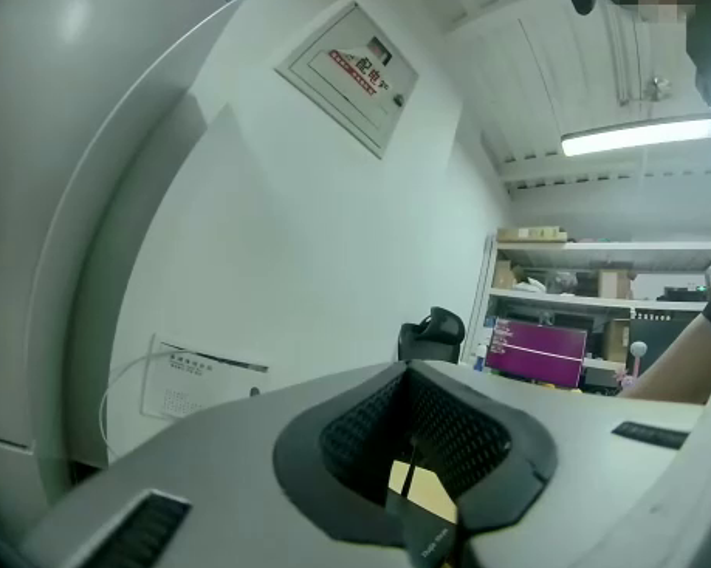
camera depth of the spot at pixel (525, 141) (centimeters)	157
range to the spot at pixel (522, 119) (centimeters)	136
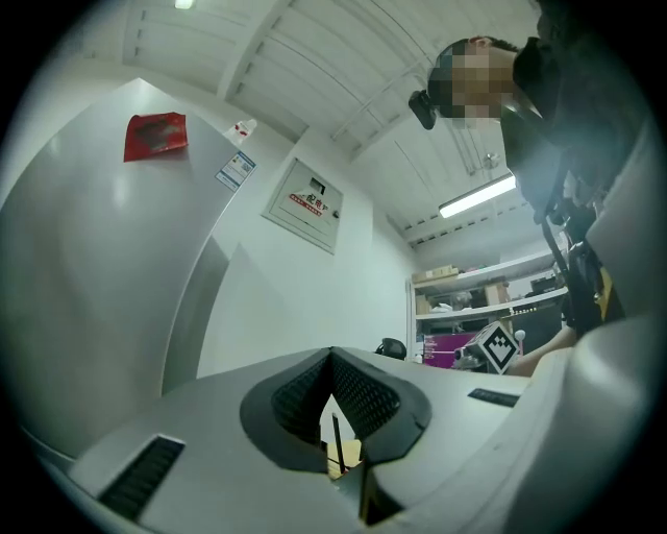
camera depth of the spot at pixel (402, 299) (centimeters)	191
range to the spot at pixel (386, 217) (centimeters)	219
